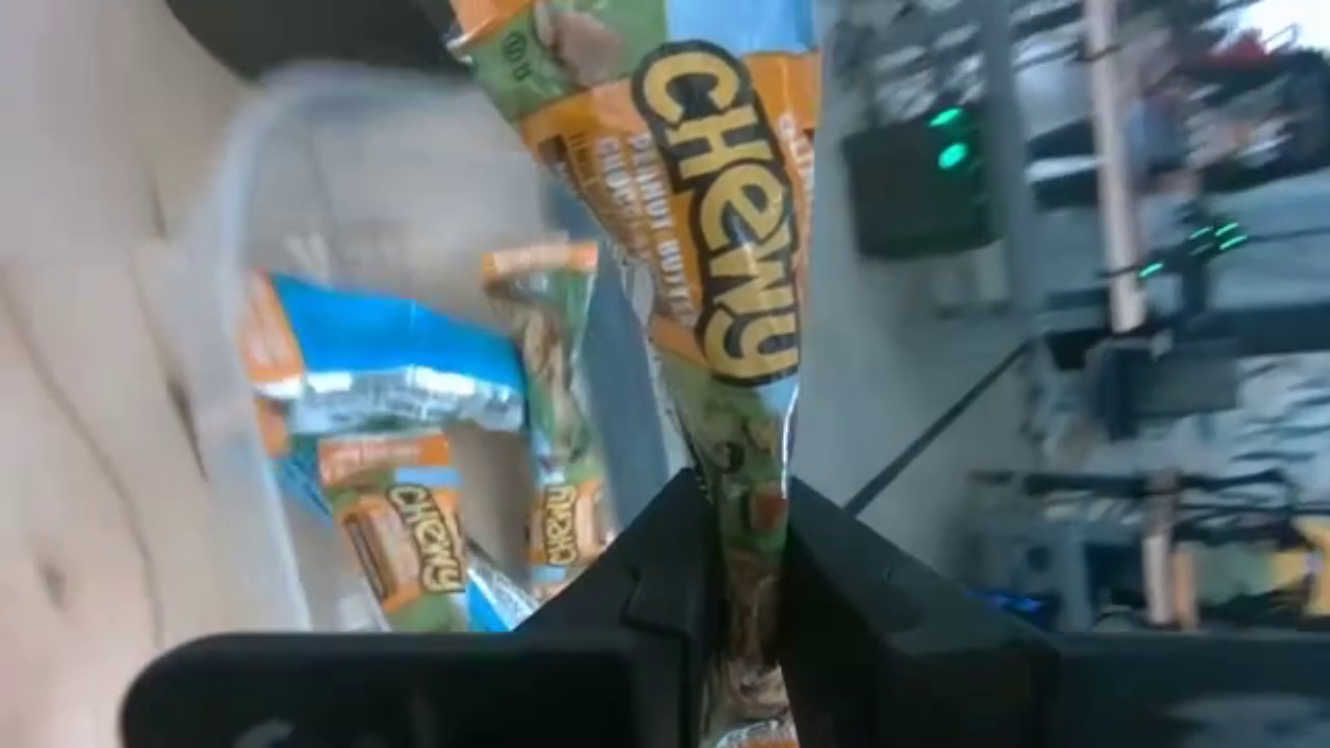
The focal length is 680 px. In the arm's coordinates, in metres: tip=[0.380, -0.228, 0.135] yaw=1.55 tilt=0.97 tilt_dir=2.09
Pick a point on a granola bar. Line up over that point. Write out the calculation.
Granola bar: at (720, 208)
Where the gripper would land: (394, 468)
Error right in the picture ≈ -0.035 m, ignoring height (the point only appears right of the landing spot because of the viewpoint)
Error up in the picture ≈ 0.033 m
Picture right, in the arm's axes = (cos(yaw), sin(yaw)) = (cos(1.55), sin(1.55)) = (0.021, 1.000)
Picture up, in the arm's axes = (-sin(yaw), cos(yaw)) = (-1.000, 0.021)
Move = error right × picture right + error up × picture up = -0.035 × (0.021, 1.000) + 0.033 × (-1.000, 0.021) = (-0.034, -0.034) m
Goal = tip + move = (0.380, -0.228) + (-0.034, -0.034) = (0.346, -0.262) m
Distance to move = √((-0.034)² + (-0.034)²) = 0.048 m
Lined up before moving (within 0.02 m)? 0.048 ≥ 0.02, so no
